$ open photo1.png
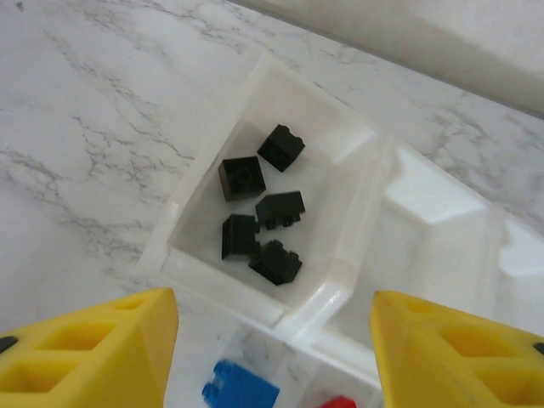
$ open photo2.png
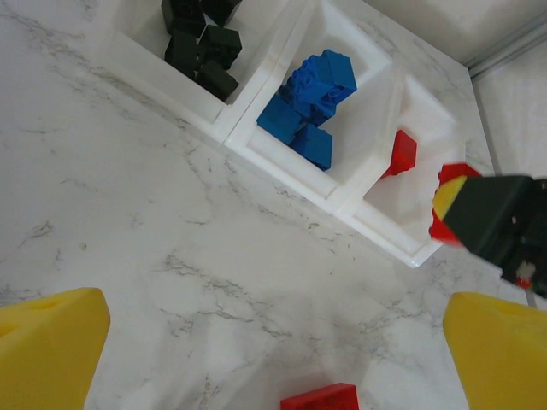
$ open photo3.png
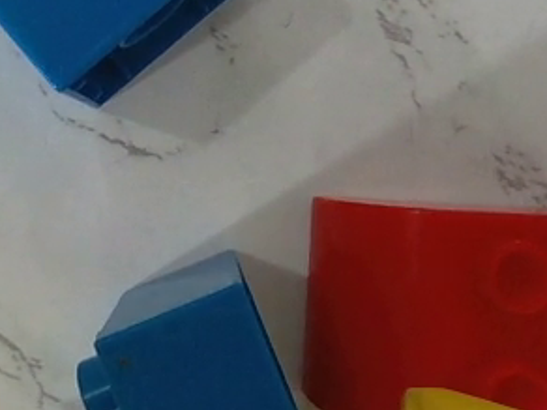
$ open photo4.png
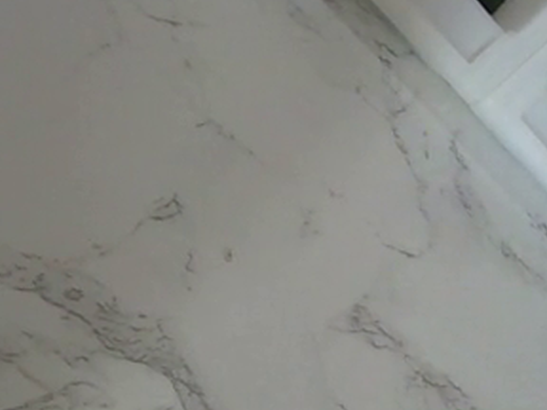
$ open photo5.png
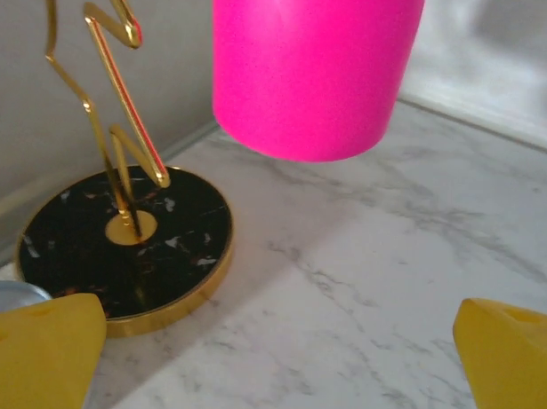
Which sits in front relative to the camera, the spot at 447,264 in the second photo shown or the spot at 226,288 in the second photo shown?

spot at 226,288 in the second photo shown

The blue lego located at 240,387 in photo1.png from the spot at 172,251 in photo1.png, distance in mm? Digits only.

102

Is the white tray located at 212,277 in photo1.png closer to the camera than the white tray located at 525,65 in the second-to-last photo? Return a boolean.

True

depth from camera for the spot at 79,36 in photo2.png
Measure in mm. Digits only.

267

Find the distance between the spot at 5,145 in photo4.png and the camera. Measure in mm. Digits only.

225

